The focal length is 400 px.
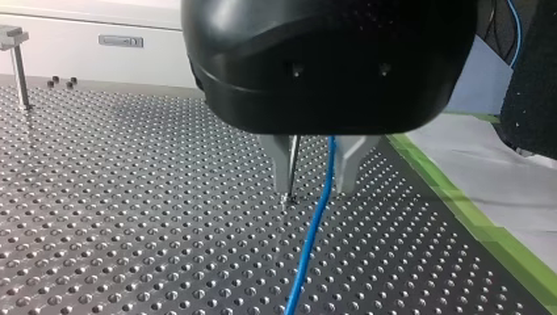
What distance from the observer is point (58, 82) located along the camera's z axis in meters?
0.694

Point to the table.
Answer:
[132, 197]

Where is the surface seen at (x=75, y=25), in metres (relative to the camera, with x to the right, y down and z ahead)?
(-0.562, -0.391, 1.085)

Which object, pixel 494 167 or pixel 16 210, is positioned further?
pixel 494 167

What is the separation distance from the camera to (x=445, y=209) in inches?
18.84

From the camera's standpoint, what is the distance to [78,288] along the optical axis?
11.75 inches

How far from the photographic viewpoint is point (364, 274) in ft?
1.157

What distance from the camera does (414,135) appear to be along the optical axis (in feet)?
2.297

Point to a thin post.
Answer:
[293, 160]

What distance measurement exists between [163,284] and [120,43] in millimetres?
997

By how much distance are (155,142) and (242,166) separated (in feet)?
0.414

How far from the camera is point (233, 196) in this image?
44.2cm

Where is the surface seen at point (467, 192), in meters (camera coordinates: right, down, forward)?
(0.245, 0.030, 0.533)

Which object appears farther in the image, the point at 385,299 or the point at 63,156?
the point at 63,156

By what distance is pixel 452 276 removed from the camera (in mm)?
372

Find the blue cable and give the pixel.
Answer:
[314, 226]

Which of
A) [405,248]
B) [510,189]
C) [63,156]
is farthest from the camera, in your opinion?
[510,189]

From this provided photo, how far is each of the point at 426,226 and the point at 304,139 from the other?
0.242 m

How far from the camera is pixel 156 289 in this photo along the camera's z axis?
309mm

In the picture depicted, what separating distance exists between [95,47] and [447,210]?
1.038 metres
